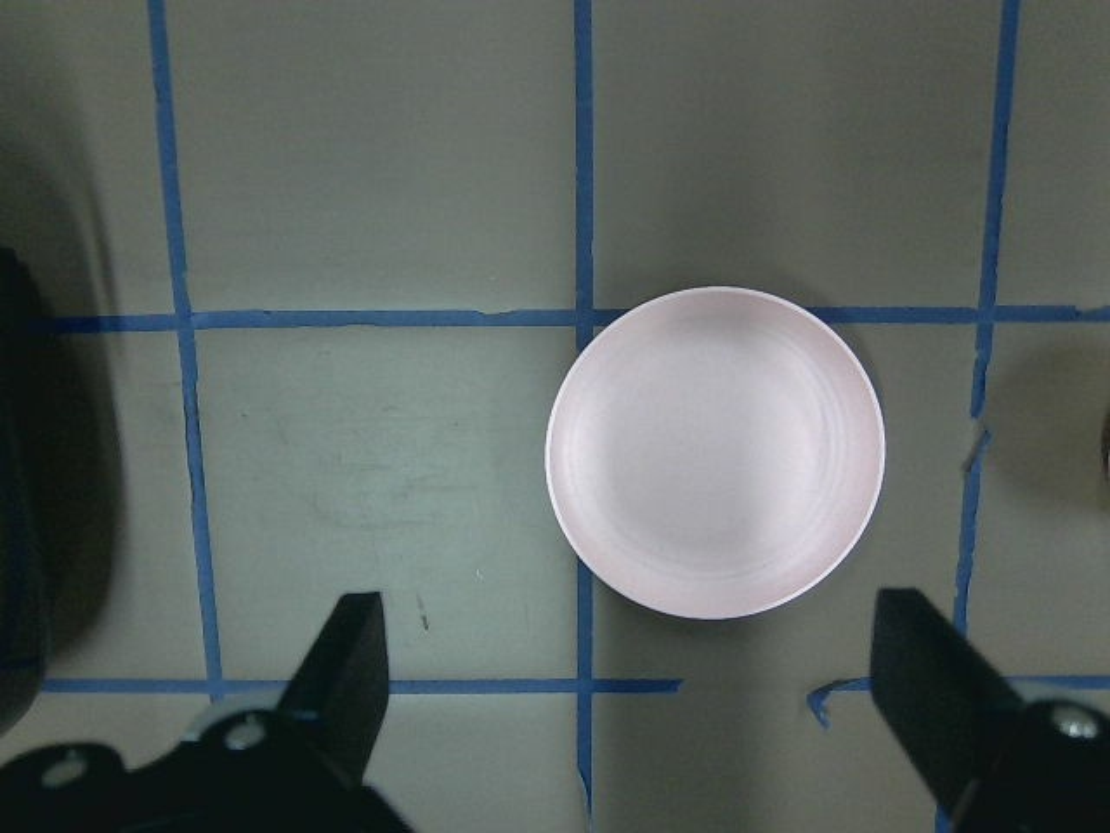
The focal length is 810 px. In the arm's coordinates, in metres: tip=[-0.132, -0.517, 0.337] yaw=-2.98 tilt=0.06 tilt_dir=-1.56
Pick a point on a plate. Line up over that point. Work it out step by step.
Plate: pixel (715, 459)
Where the gripper would land: (596, 400)
Gap right in the picture ≈ 0.073 m
Gap up in the picture ≈ -0.038 m
Picture right, in the arm's axes = (cos(yaw), sin(yaw)) = (cos(-2.98), sin(-2.98)) = (-0.987, -0.161)
Picture up, in the arm's axes = (-sin(yaw), cos(yaw)) = (0.161, -0.987)
Move = gap right * picture right + gap up * picture up = 0.073 * (-0.987, -0.161) + (-0.038) * (0.161, -0.987) = (-0.078, 0.026) m
New position = tip + move = (-0.132, -0.517) + (-0.078, 0.026) = (-0.210, -0.491) m
Length of the move = sqrt((-0.078)^2 + 0.026^2) = 0.082 m
Already lined up (within 0.02 m)? 0.082 >= 0.02, so no
